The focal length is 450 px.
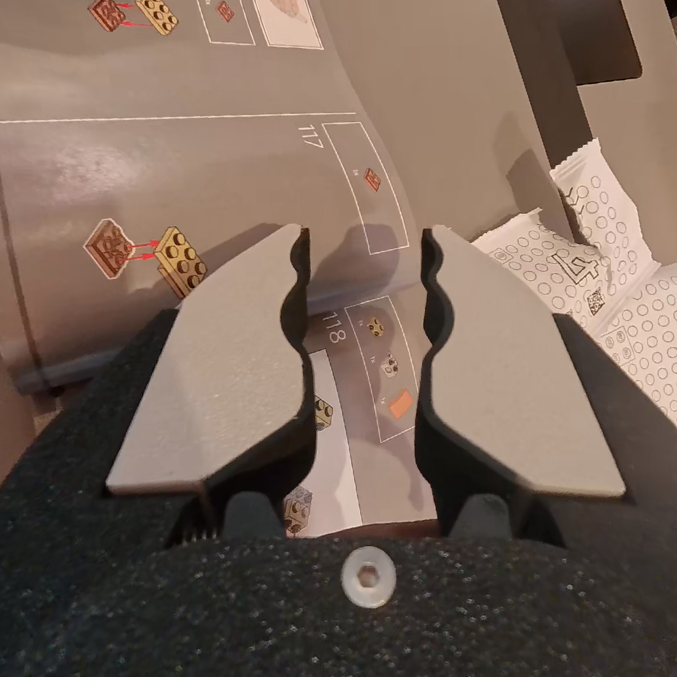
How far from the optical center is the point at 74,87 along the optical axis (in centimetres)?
13.4

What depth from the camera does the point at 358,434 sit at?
18.2 centimetres

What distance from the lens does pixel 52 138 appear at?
12.5cm

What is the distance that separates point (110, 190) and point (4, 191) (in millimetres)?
23

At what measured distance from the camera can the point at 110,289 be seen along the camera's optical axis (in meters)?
0.12

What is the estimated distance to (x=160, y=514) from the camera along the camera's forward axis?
0.214 ft

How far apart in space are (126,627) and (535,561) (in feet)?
0.14

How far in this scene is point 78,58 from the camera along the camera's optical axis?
0.450 feet

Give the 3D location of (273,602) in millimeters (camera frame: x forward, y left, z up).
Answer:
(53, 6, -27)

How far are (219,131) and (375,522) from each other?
155 millimetres

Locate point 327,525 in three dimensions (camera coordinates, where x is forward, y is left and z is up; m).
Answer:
(0.180, 0.003, -0.065)

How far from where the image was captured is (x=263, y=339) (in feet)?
0.29

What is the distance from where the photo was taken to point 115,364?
0.277 feet

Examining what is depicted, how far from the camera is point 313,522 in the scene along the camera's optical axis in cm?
17.7

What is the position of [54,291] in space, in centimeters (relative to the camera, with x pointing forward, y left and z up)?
(11.5, 6.8, 1.3)

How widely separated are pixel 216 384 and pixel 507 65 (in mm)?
248
